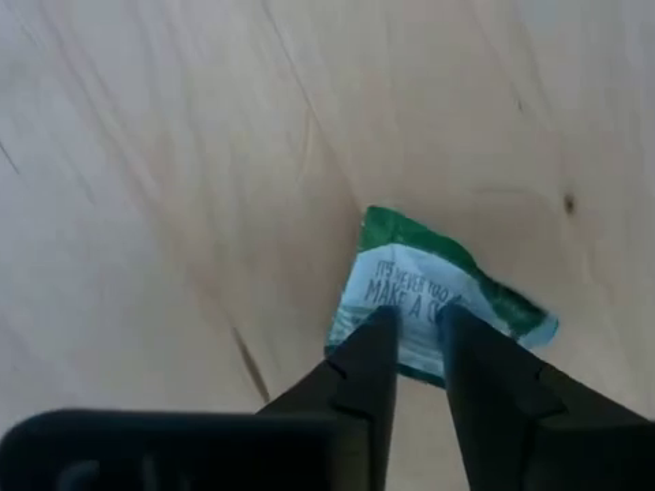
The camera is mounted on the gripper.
Report the depth value at the crinkled green-and-white paper sachet at (x=438, y=295). [metres]
Answer:
I'd say 0.098 metres.
Camera distance of the point at (x=90, y=63) in metres?
Answer:
0.093 metres or so.
Guess how far the point at (x=138, y=202) is from the lens. [metres]
Answer:
Around 0.100 metres.
Depth to the point at (x=244, y=152), please. [metres]
Answer:
I'd estimate 0.096 metres.
need distance the point at (x=508, y=419) to the crinkled green-and-white paper sachet at (x=438, y=295)
[metres]
Answer:
Straight line: 0.039 metres.
Is the point at (x=336, y=321) in excess of 0.2 metres from the lens?
Answer:
nope
Measure the straight-line distance from the point at (x=198, y=197) to the point at (x=138, y=202). [metres]
Answer:
Close to 0.013 metres.
